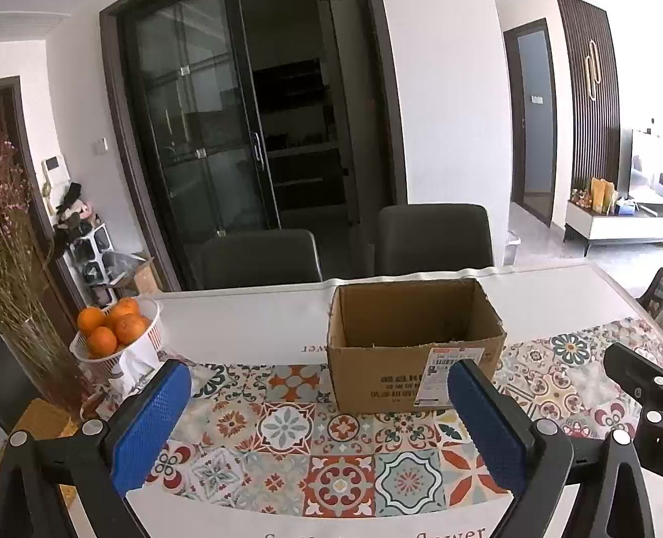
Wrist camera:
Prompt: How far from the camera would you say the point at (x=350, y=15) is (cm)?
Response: Around 127.1 centimeters.

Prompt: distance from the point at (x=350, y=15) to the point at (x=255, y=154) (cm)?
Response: Straight line: 96.1 centimeters.

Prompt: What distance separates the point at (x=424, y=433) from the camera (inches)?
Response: Around 16.0 inches.

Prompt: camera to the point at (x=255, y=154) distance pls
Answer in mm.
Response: The point at (x=255, y=154) sits about 1567 millimeters away.

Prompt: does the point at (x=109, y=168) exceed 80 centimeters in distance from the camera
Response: Yes.

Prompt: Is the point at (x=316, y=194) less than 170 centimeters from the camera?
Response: No.

